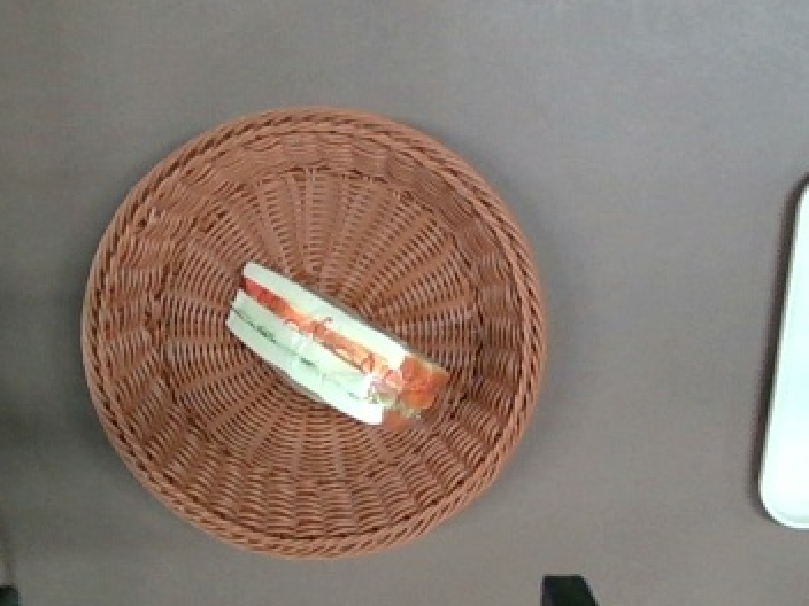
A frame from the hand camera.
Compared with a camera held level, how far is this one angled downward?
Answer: 78 degrees
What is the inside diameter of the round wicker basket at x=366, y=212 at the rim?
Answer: 0.28 m
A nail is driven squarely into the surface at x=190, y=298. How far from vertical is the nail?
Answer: 4 degrees
